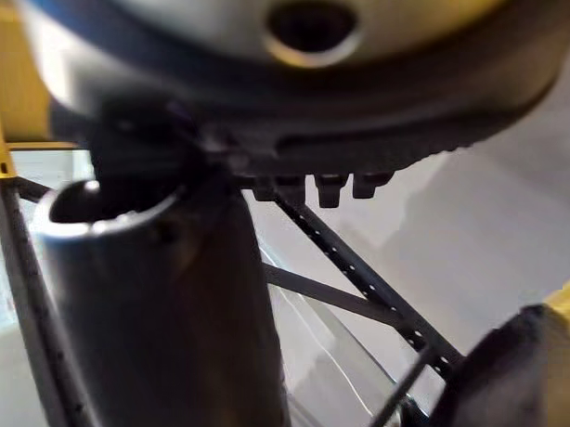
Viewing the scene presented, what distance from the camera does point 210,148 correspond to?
58mm

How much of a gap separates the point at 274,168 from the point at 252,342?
4.3 centimetres

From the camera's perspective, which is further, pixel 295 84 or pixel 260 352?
pixel 260 352

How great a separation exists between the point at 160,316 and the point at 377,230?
2.357ft

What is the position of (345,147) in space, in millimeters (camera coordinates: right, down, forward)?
(13, -14, 61)

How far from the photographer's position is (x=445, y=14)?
4.2cm

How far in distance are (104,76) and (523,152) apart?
659 millimetres

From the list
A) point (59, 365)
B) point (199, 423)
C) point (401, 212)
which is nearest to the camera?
point (199, 423)

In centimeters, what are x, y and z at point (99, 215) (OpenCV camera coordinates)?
(-3.8, 0.1, 5.8)

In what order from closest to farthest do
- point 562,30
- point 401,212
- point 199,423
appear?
point 562,30 < point 199,423 < point 401,212

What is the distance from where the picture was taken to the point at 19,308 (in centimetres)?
33.6

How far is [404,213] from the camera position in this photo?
2.203 ft

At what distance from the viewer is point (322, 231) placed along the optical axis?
1.911 feet

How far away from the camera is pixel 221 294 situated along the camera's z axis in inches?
2.40

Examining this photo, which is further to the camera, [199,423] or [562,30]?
[199,423]

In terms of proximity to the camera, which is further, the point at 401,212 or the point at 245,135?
the point at 401,212

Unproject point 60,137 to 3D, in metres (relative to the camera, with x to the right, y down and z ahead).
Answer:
(-0.049, -0.016, 0.061)

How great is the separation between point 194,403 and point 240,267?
0.101 ft

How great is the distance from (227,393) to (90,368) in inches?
1.19

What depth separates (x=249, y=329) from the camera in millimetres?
68

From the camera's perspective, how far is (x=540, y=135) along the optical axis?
48.9 cm

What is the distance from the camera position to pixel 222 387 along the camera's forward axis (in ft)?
0.21

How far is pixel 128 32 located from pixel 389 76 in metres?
0.04
